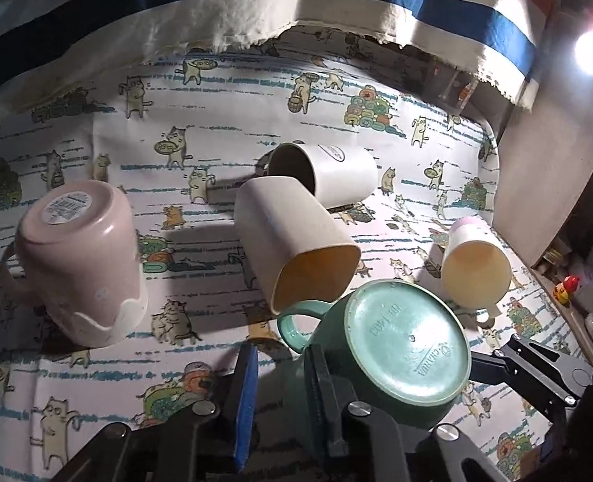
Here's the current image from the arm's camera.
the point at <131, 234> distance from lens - 160 millimetres
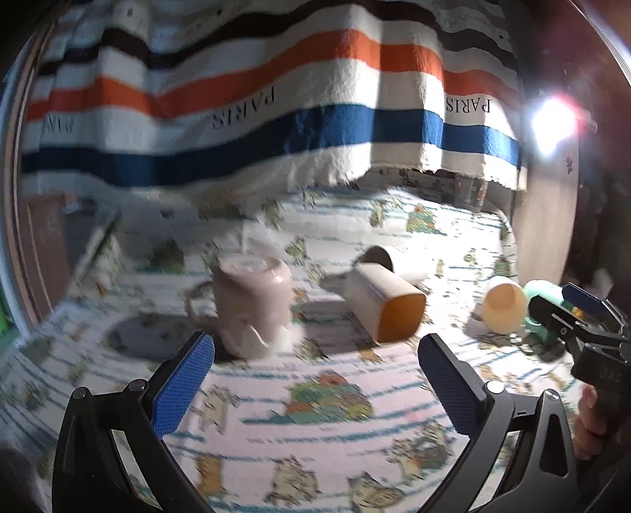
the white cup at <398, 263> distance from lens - 359 millimetres
